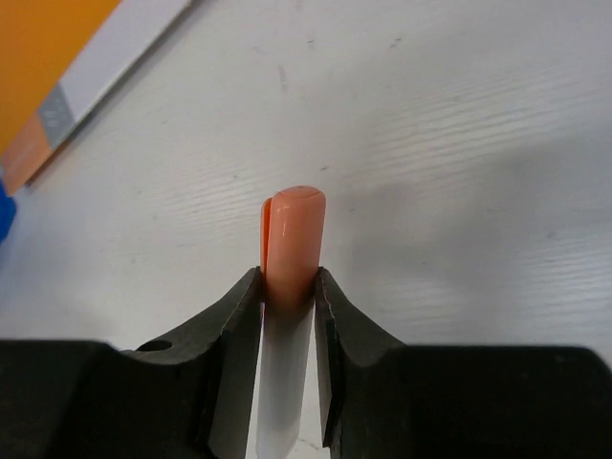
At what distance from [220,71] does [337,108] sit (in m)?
0.081

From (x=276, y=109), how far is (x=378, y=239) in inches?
3.66

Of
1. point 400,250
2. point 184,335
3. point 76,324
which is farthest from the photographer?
point 76,324

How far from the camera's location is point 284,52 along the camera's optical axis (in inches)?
8.02

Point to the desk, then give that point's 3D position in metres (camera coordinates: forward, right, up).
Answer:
(459, 143), at (0.172, 0.071, 0.042)

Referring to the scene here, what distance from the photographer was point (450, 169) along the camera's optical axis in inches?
6.94

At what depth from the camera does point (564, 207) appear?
6.22 inches

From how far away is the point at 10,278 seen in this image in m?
0.402

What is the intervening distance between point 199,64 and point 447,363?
0.801ft

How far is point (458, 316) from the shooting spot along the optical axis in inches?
7.37

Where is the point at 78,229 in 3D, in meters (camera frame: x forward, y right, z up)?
(0.324, -0.199, 0.005)

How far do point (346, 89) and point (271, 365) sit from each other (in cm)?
13.8

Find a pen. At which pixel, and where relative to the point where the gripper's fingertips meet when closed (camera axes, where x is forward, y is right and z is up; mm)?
[292, 229], offset (-28, 2, 18)

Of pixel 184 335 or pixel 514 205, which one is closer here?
pixel 184 335

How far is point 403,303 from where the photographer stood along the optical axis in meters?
0.200

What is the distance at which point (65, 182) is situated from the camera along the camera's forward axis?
0.321m

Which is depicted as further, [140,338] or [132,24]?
[140,338]

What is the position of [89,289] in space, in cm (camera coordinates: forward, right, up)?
(33.4, -19.5, -4.9)

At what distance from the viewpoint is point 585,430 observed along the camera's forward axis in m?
0.030
